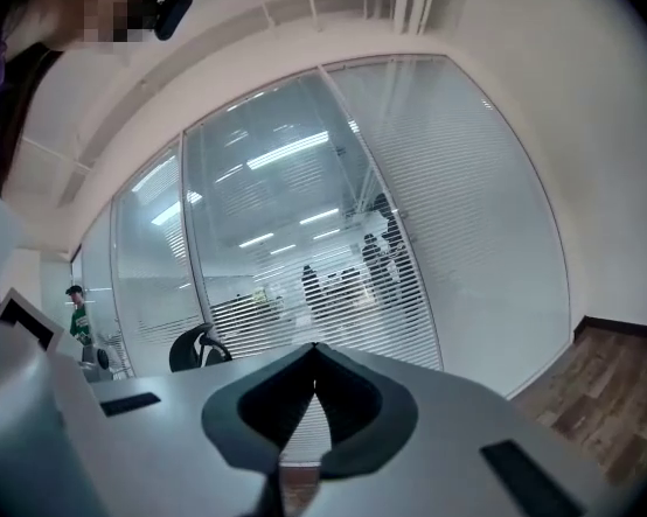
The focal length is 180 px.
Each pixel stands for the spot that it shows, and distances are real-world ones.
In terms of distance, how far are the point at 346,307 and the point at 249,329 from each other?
1.626 ft

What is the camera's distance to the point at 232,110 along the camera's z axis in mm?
938

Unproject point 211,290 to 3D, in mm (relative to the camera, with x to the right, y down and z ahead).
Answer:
(-605, 174, 858)

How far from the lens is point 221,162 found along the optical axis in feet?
2.977

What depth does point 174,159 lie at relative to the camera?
0.960 m

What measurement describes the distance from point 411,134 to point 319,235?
73.0 centimetres

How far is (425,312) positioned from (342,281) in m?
0.400

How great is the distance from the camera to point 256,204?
0.858 metres

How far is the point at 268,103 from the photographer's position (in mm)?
906

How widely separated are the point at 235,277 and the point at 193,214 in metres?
0.502

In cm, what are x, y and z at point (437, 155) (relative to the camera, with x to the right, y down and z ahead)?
(58.7, -52.2, 74.5)

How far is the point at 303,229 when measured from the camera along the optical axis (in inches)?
32.27

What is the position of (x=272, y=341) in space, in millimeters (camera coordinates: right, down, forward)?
(-245, 405, 798)

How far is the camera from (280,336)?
0.795 m

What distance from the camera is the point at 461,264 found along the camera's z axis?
27.55 inches

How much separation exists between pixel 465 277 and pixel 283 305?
0.858 metres

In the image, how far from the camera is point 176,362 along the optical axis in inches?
16.60

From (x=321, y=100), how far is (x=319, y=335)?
131.2 cm
